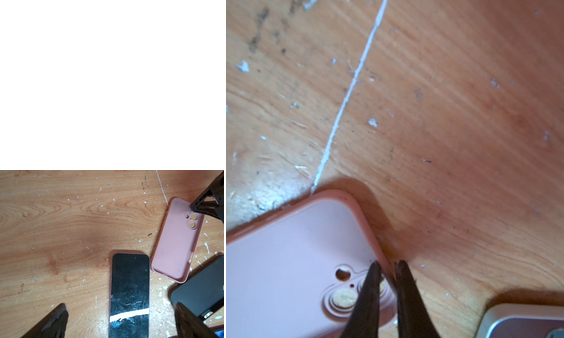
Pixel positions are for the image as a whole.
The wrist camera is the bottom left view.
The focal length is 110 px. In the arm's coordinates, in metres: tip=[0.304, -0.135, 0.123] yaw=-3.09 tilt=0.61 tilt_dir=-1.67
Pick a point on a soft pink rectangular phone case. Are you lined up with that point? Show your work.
Soft pink rectangular phone case: pixel (176, 246)
Where the gripper would land, going straight down: (112, 285)
Error right in the picture ≈ 0.131 m
Error up in the picture ≈ 0.066 m
Picture right, in the arm's axes = (cos(yaw), sin(yaw)) = (cos(-3.09), sin(-3.09)) = (-0.999, -0.052)
Picture up, in the arm's axes = (-sin(yaw), cos(yaw)) = (0.052, -0.999)
Move = error right · picture right + error up · picture up = 0.131 · (-0.999, -0.052) + 0.066 · (0.052, -0.999) = (-0.127, -0.073) m
New position = tip + move = (0.304, -0.135) + (-0.127, -0.073) = (0.177, -0.208) m
Distance to move = √((-0.127)² + (-0.073)²) = 0.146 m
Lined up (within 0.02 m)? 0.146 ≥ 0.02, so no
